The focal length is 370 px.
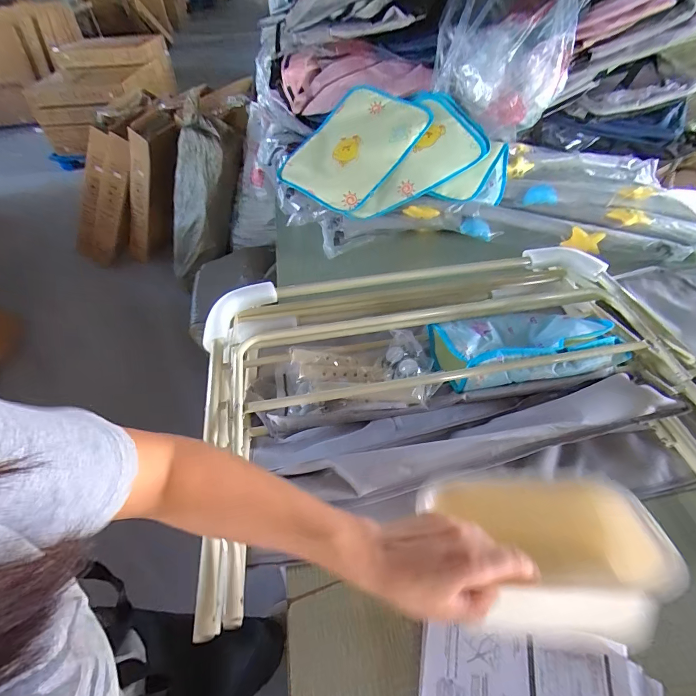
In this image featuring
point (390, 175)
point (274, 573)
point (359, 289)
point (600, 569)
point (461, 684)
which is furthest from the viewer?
point (274, 573)

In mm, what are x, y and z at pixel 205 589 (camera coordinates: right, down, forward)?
(-138, 233, 355)

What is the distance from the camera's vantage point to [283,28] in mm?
1294

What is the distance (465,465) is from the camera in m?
0.494

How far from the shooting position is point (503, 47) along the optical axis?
3.234 feet

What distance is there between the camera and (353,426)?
0.546m

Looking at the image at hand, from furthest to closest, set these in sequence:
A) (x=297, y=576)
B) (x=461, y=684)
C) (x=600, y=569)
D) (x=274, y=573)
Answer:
1. (x=274, y=573)
2. (x=297, y=576)
3. (x=461, y=684)
4. (x=600, y=569)

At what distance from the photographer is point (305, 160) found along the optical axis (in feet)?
3.448

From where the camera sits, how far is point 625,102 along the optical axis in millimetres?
1123

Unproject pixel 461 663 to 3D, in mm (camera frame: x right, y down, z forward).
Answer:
(126, 350, 408)

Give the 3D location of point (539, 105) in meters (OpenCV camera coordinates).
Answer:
(0.529, -0.669, 1.015)

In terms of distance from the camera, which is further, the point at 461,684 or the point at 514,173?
the point at 514,173

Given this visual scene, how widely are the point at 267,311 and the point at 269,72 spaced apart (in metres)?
1.165

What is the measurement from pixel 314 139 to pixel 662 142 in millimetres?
1107

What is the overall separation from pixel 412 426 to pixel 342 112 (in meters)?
0.984

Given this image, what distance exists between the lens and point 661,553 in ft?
0.964

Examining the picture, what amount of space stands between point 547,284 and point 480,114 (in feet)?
1.966

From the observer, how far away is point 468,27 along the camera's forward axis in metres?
1.013

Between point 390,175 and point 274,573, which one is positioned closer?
point 390,175

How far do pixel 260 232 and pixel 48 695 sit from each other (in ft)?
6.019

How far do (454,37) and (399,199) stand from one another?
55.8cm

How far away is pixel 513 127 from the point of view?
1.105 meters

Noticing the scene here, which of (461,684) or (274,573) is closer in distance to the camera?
(461,684)
